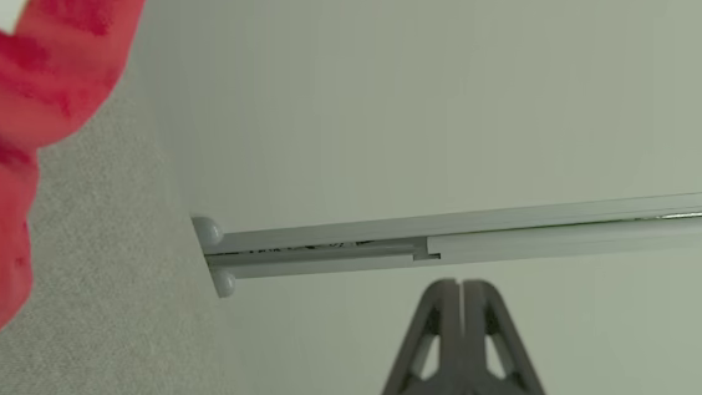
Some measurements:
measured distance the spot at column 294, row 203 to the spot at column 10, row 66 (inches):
23
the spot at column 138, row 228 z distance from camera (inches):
13
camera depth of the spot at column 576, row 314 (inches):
31
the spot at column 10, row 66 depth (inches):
7
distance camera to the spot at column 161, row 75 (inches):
29
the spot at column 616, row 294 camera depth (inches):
30
